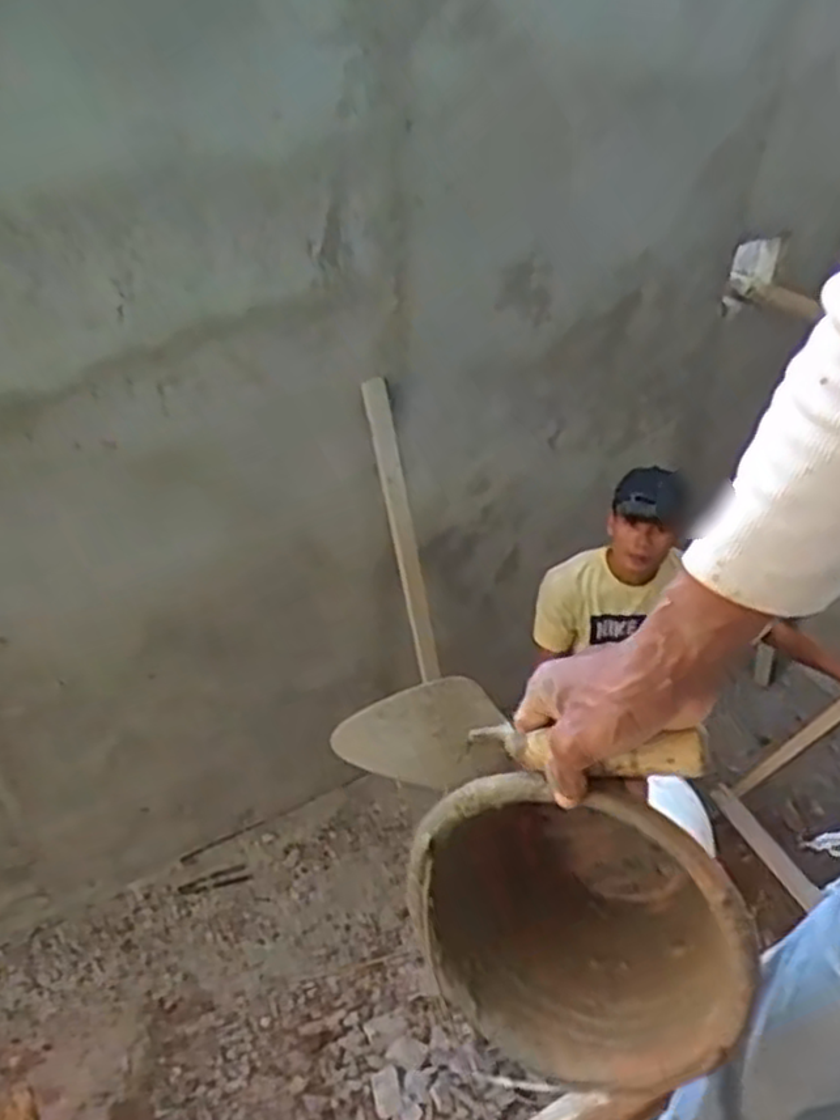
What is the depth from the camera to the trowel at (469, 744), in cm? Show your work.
Opposite edges: (370, 704), (675, 773)
True size parallel to the image plane ~ 22.8 cm
Size in the image = sqrt((675 - 370)**2 + (773 - 704)**2) = 313 px
Focal length ~ 880 px
Depth = focal length * true size / size in the image = 880 * 22.8 / 313 = 64.1 cm
